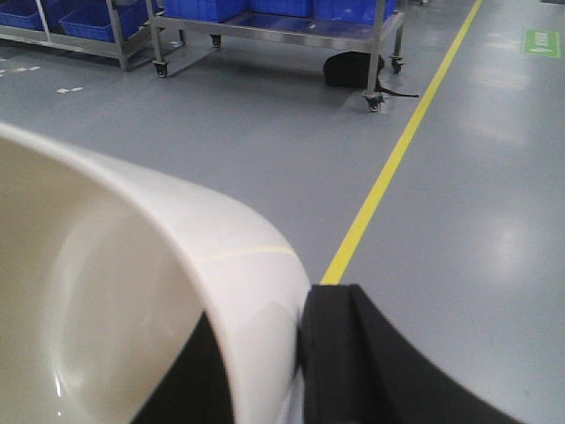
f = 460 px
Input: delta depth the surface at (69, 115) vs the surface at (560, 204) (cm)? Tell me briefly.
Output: About 67 centimeters.
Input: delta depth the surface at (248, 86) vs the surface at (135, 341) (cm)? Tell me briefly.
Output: About 265 centimeters.
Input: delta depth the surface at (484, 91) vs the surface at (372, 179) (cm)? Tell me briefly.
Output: About 73 centimeters.
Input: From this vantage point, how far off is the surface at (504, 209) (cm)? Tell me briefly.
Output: About 182 centimeters.
